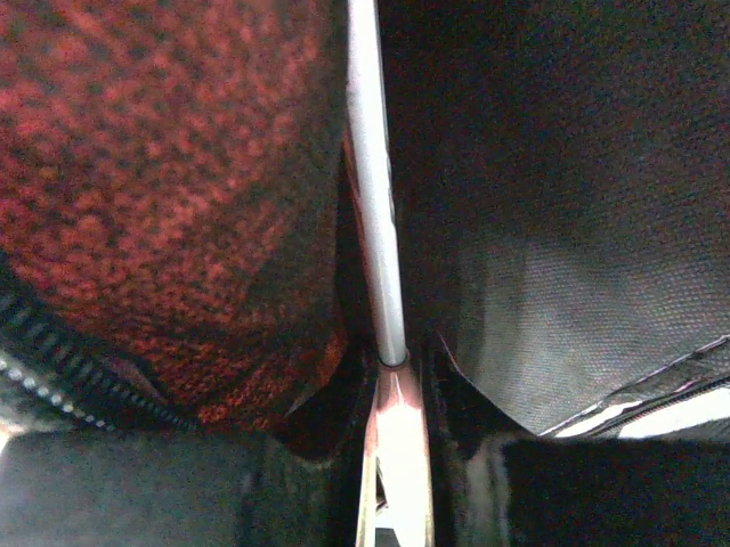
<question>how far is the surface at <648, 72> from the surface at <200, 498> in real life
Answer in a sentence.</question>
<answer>The real-world distance between the surface at <200, 498> and the surface at <648, 72> is approximately 13.4 centimeters.</answer>
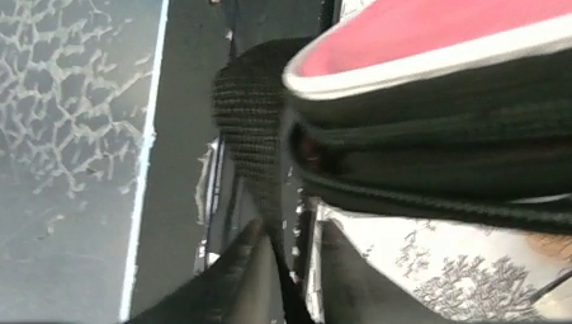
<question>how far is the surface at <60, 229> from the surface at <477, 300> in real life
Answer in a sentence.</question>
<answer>The real-world distance between the surface at <477, 300> and the surface at <60, 229> is approximately 30.1 centimeters.</answer>
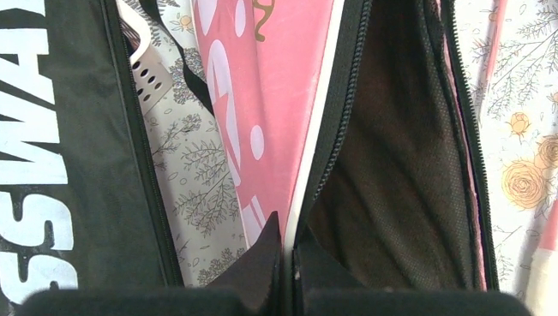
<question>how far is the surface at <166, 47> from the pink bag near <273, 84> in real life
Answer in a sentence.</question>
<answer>The real-world distance between the pink bag near <273, 84> and the surface at <166, 47> is approximately 28.2 centimeters.</answer>
